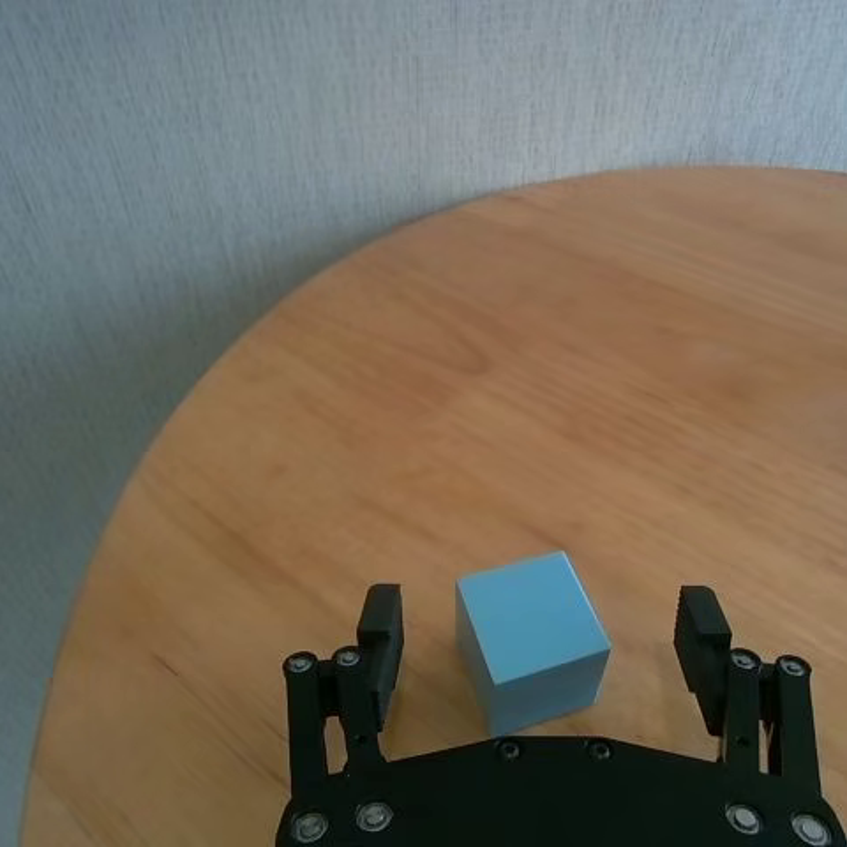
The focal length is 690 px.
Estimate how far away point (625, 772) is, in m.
0.106
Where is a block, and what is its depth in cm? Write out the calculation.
Pixel: (532, 637)
Endpoints: (508, 565), (559, 715)
Size in pixels = √((559 - 508)² + (715 - 565)²) = 158 px
True size ≈ 4.1 cm
Depth = focal length · true size / size in pixels = 690 · 4.1 / 158 = 17.9 cm
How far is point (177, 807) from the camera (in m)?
0.162
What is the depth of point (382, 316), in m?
0.316
